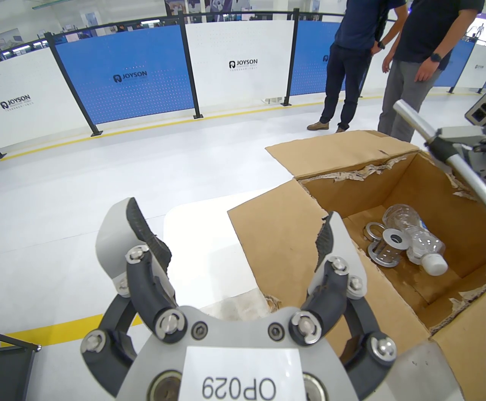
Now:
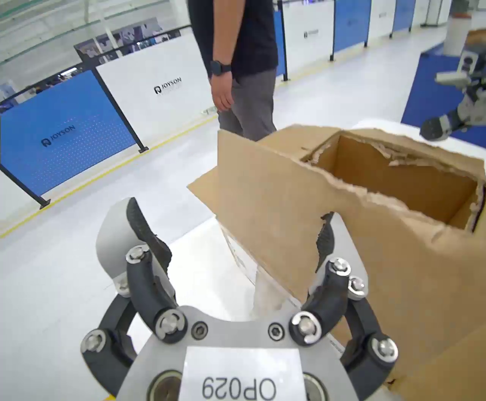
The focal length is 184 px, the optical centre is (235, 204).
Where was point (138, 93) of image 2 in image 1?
[212, 61]
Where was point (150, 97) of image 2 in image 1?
[223, 69]
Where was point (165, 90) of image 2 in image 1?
[239, 67]
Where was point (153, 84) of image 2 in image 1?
[230, 58]
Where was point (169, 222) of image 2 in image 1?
[202, 188]
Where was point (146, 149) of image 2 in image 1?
[201, 116]
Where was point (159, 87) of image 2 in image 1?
[234, 63]
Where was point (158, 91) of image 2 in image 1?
[232, 66]
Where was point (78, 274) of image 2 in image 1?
[108, 203]
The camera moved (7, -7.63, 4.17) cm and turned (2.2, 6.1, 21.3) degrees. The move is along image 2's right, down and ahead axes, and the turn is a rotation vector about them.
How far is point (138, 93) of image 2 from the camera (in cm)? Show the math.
Match in image 1: (212, 61)
Lens distortion: too large to triangulate
Depth by eye ~ 226.1 cm
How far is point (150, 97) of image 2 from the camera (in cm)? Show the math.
Match in image 1: (223, 69)
Lens distortion: small
With the camera's turn undone = (223, 69) rotated by (-2.2, -6.1, -21.3) degrees = (157, 93)
Parallax in x = 157 - 150 = 7 px, too small to triangulate
Depth by eye ~ 236.8 cm
